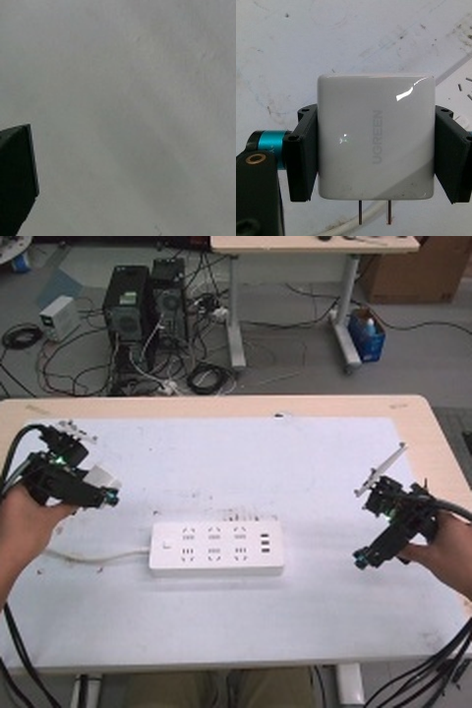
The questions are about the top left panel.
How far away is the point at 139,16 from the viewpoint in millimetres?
191

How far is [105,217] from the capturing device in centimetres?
19.3

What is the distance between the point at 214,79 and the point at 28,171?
0.429 feet

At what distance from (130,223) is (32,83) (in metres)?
0.10

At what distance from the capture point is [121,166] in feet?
0.63

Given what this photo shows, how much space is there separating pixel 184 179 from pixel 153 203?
0.077 ft

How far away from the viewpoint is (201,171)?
191mm

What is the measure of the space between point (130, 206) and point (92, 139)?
4.7 centimetres

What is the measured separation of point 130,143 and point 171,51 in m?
0.06

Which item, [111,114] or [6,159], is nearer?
[6,159]

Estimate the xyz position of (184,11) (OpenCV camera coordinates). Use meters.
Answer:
(0.041, -0.065, 0.190)

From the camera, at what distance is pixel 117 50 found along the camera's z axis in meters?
0.19

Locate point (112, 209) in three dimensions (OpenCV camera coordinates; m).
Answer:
(-0.003, 0.055, 0.193)

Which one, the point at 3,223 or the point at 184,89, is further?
the point at 184,89

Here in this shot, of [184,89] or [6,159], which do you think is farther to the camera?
[184,89]

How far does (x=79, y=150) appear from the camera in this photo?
193mm

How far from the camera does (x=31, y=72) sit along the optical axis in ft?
0.64

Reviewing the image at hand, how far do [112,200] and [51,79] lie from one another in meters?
0.08

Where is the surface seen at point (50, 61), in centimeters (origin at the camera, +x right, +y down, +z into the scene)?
(-4.0, -3.4, 19.3)

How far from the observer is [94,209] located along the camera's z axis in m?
0.19

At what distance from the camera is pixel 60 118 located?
0.19m
